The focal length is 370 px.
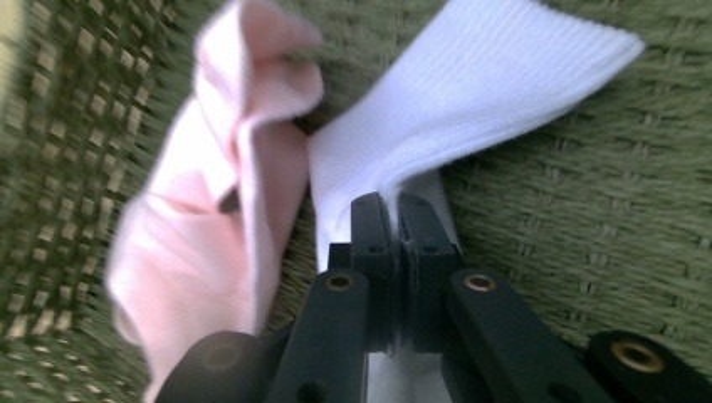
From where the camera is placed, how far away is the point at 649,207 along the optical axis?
4.89 inches

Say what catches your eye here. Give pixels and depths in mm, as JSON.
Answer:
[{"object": "pink sock", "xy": [209, 227], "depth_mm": 138}, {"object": "white sock", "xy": [469, 93], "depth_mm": 125}, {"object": "basket", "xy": [588, 209], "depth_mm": 130}]

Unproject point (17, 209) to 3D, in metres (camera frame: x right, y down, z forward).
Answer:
(-0.157, 0.004, 0.168)

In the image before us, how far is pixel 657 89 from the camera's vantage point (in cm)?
12.5

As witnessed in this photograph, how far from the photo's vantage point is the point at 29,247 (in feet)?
0.582

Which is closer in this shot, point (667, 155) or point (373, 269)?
point (373, 269)

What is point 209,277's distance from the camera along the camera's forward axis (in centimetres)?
13.9

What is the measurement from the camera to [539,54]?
0.111m

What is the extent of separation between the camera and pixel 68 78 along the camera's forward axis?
16.9 cm

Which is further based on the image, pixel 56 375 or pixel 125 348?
pixel 125 348

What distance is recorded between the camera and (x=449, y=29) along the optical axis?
13.7cm

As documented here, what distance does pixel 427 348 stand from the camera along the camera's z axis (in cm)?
7.8

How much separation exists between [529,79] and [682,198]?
0.221ft

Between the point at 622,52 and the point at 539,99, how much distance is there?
2.5 cm

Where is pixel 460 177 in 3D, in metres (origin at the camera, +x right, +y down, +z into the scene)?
(0.042, -0.009, 0.146)

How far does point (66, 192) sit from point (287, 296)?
12.7 centimetres

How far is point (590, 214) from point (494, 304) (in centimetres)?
9.1
